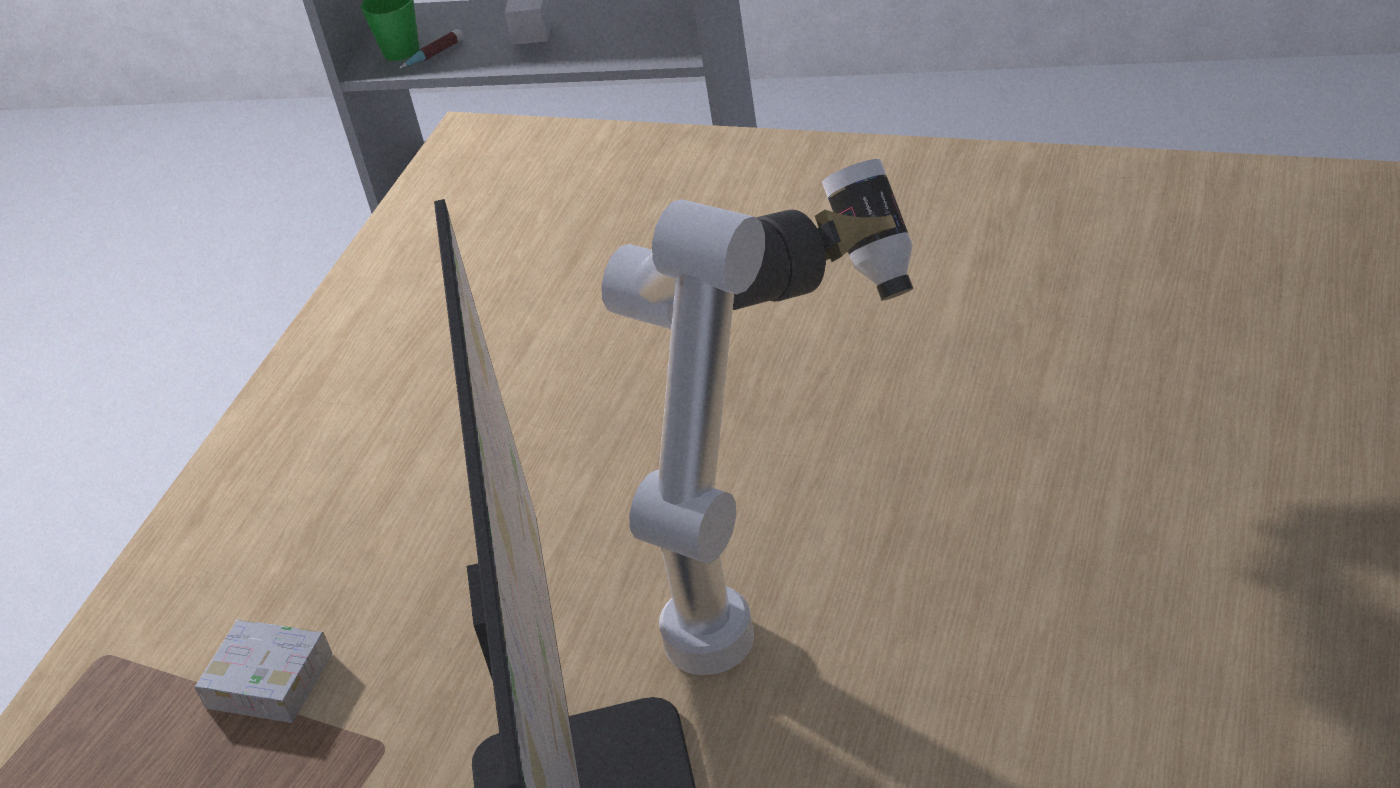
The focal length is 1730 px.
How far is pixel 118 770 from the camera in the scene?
144.0 centimetres

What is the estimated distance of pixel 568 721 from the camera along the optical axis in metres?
1.285

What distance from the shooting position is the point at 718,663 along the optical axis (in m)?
1.415

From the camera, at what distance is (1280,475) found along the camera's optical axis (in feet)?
4.938

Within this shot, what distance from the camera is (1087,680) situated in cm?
136.9

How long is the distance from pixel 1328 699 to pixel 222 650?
35.56 inches

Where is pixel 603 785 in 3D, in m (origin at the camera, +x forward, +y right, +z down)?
(1.347, -0.075, 0.304)

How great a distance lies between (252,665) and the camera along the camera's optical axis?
1467mm

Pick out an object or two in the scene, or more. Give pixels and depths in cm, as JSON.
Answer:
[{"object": "bottle", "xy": [882, 247], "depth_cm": 149.8}]

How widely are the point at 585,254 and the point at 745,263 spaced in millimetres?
650

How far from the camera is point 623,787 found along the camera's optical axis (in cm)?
134.2

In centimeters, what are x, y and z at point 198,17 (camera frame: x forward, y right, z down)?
(391.1, -113.1, -84.9)

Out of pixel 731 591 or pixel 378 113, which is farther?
pixel 378 113

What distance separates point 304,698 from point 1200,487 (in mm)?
790

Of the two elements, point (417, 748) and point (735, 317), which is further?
point (735, 317)

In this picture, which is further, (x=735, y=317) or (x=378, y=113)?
(x=378, y=113)

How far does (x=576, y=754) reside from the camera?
137.3 cm

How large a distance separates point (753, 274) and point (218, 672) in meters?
0.581
